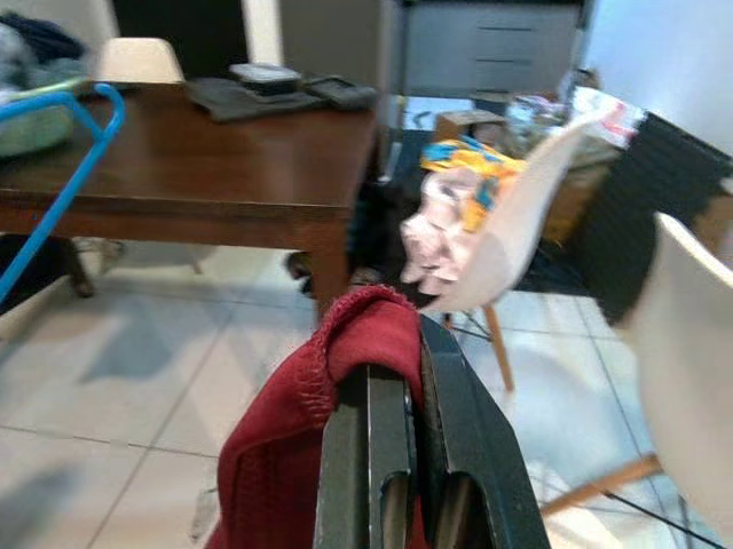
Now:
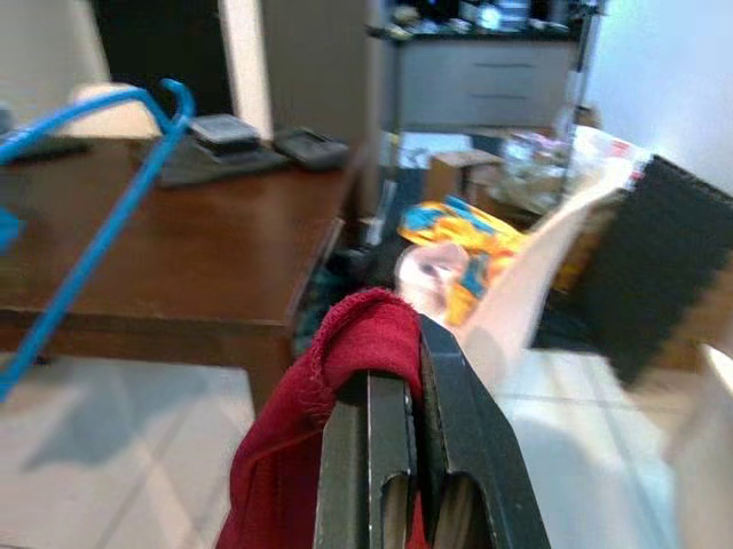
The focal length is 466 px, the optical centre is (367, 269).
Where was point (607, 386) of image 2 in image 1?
[594, 322]
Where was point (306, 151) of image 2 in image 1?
[339, 93]
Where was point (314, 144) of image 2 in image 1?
[344, 88]
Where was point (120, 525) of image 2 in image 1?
[169, 425]
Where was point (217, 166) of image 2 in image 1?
[260, 104]
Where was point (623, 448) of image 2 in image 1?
[607, 373]
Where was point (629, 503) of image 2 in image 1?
[609, 414]
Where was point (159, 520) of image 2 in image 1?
[202, 422]
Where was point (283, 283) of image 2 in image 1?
[334, 189]
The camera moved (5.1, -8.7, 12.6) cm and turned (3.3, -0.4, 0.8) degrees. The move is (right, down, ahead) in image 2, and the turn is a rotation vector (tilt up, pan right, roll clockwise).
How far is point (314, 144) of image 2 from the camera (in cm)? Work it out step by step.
Match in image 1: (344, 88)
Lens distortion: small
With the camera's turn undone = (344, 88) rotated by (-3.3, 0.4, -0.8) degrees = (345, 119)
Parallax in x = 345 − 314 = 31 px
Pixels from centre = 345 − 367 = -22 px
Depth = (focal length × move right − pixels from centre × move ahead) / parallax = (466 × 5.1 − (-22) × 12.6) / 31 = (2376.6 − (-277.2)) / 31 = 2653.8 / 31 = 85.6 cm
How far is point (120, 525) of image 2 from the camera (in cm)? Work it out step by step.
Match in image 1: (169, 425)
Lens distortion: small
With the camera's turn undone = (169, 425) rotated by (-3.3, 0.4, -0.8) degrees = (171, 458)
Parallax in y = 458 − 525 = -67 px
Pixels from centre = 458 − 269 = 189 px
Depth = (focal length × move down − pixels from centre × move ahead) / parallax = (466 × (-8.7) − 189 × 12.6) / (-67) = (-4054.2 − 2381.4) / (-67) = -6435.6 / (-67) = 96.1 cm
